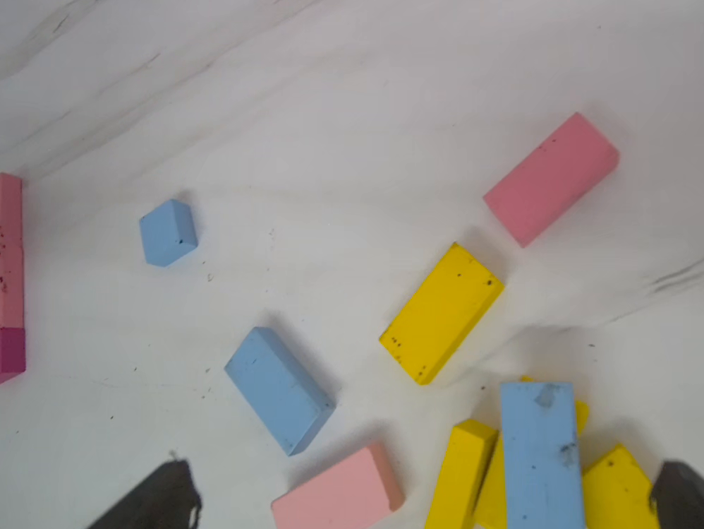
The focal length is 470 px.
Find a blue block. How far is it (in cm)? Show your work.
Position in the image: (541, 472)
Endpoints: (505, 477), (581, 472)
Span in the image = √((581 - 505)² + (477 - 472)²) = 76 px
Actual span ≈ 2.9 cm
Distance = focal length · actual span / span in the image = 470 · 2.9 / 76 = 17.9 cm
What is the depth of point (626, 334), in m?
0.214
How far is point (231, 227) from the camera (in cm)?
30.3
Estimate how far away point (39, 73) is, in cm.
41.2
